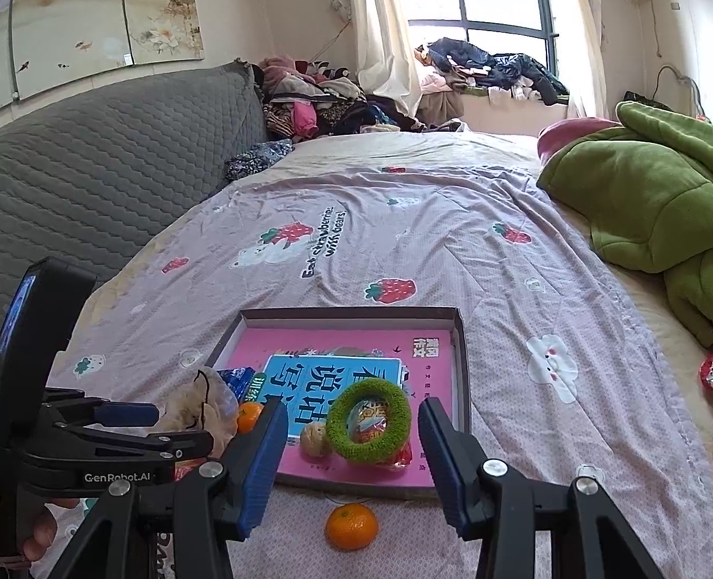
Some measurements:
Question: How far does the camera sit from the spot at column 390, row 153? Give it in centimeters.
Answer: 115 centimeters.

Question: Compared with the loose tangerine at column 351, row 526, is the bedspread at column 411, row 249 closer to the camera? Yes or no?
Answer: No.

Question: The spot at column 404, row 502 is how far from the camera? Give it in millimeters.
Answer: 227 millimeters.

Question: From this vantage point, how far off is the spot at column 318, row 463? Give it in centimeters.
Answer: 26 centimeters.

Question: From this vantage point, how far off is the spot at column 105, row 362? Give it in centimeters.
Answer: 41 centimeters.

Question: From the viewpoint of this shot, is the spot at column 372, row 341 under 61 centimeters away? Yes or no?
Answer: Yes.

